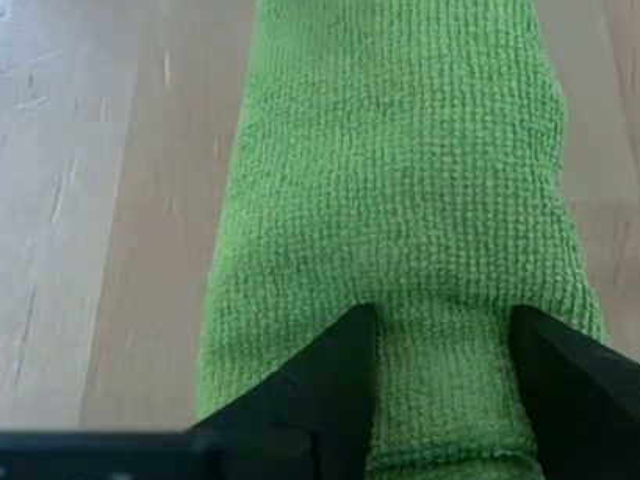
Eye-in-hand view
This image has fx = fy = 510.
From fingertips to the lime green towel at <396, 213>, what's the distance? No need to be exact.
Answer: About 1 inch.
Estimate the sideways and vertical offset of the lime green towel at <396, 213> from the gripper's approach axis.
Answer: Move 0.009 m left and 0.026 m up.
